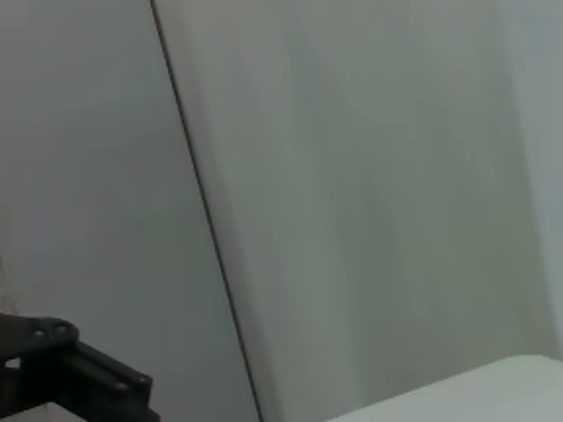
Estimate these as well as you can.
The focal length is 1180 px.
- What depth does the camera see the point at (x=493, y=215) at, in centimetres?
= 114.5
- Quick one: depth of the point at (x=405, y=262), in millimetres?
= 1335
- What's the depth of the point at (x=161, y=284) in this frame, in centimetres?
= 185.4
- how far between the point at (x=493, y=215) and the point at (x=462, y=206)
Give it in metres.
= 0.056
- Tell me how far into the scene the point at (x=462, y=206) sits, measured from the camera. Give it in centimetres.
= 119.5
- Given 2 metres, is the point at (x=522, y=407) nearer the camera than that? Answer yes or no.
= Yes
